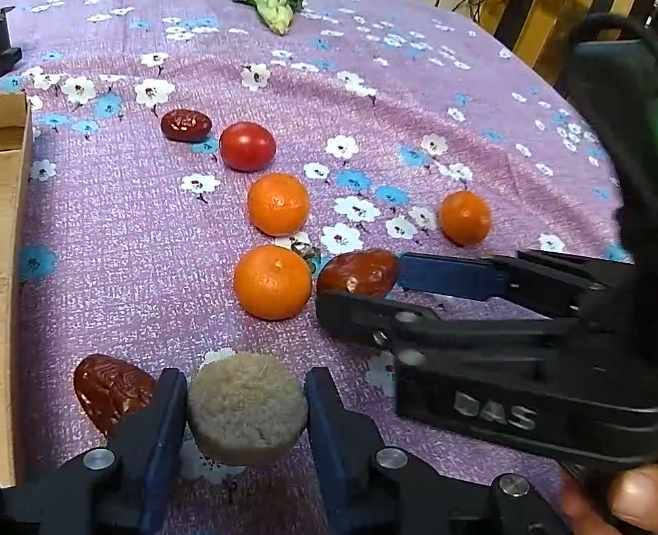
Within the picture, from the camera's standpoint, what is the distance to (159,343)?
0.523 feet

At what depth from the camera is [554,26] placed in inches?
44.05

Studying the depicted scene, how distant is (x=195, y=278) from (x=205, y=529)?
110 mm

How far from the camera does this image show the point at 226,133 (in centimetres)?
22.6

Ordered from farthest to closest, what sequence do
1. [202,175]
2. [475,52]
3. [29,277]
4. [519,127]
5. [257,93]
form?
1. [475,52]
2. [519,127]
3. [257,93]
4. [202,175]
5. [29,277]

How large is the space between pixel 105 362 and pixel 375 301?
100 millimetres

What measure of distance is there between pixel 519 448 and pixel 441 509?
0.04 m

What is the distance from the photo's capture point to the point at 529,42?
123.7cm

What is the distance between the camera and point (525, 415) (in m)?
0.09

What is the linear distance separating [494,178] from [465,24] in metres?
0.56

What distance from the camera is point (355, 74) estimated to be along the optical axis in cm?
37.2

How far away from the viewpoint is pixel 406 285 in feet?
0.70

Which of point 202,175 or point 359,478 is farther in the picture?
point 202,175

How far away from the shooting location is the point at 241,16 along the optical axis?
0.42 m

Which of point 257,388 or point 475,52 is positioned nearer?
point 257,388

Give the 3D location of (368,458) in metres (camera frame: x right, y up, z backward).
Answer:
(0.010, -0.040, -0.082)

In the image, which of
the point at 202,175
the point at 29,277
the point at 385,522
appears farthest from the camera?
the point at 202,175

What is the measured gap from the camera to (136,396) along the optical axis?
0.12 m

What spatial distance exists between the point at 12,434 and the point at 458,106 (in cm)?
43.6

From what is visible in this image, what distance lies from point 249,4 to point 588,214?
455 millimetres

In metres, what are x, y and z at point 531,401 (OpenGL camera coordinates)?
(0.051, -0.032, -0.090)

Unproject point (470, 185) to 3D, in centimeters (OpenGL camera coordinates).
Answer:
(10.7, 6.0, -29.5)

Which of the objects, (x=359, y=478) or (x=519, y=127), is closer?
(x=359, y=478)
